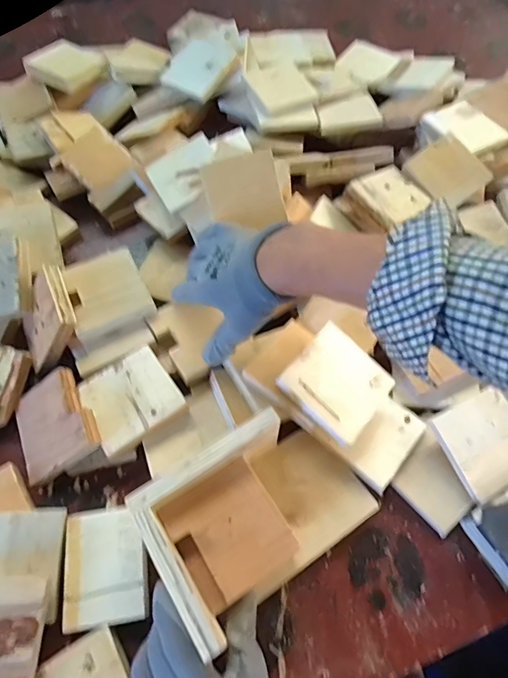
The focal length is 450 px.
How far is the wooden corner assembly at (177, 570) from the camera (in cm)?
36.6
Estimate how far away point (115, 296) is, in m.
0.489
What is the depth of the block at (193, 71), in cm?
69.2
